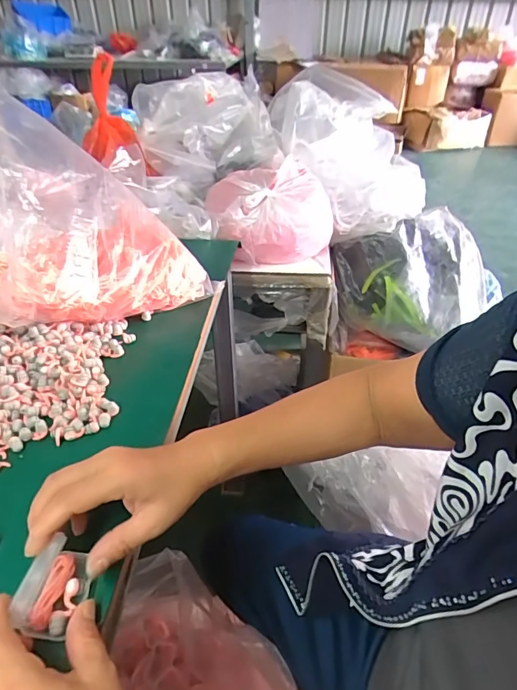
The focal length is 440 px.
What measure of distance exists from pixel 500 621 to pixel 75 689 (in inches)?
8.99

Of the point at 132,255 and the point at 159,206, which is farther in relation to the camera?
the point at 159,206

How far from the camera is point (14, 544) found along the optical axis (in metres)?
0.34

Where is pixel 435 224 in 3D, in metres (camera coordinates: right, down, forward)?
(0.368, -0.251, 0.907)

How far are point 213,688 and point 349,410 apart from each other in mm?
457

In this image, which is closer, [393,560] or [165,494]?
[165,494]

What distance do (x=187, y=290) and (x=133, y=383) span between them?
0.15 m

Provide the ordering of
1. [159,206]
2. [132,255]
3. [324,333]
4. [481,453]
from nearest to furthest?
1. [481,453]
2. [132,255]
3. [159,206]
4. [324,333]

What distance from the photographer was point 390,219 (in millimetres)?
877

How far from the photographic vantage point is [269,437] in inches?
15.19

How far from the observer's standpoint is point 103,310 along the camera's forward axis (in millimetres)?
519

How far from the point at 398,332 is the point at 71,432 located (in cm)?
71.4

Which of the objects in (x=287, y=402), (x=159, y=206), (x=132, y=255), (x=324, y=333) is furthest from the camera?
(x=324, y=333)

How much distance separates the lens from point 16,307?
469 mm

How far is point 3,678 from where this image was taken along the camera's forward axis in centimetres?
22.4

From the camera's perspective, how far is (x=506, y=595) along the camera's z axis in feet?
0.76

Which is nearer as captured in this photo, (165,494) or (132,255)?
(165,494)

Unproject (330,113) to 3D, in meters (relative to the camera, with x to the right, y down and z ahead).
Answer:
(0.158, -0.508, 0.959)

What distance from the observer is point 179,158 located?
0.92 metres

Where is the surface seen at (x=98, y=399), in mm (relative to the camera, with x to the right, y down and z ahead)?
(-164, 56, 447)

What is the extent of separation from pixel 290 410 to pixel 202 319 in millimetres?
242

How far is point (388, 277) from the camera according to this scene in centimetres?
90.2

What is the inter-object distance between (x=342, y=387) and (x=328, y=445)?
0.187 ft
